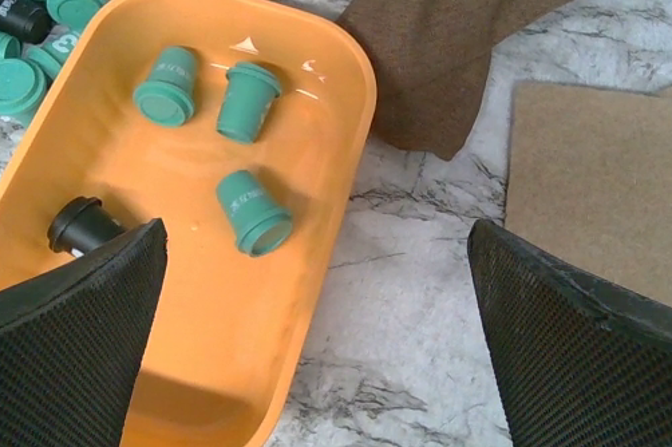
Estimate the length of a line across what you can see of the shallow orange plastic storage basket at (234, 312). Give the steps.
Physical span ≈ 16.5 cm
Edges: (21, 144), (315, 302)
Apparent span = √((315 − 21)² + (302 − 144)²) = 334 px
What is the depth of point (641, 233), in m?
0.311
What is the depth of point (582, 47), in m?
0.376
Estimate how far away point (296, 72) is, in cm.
33.7
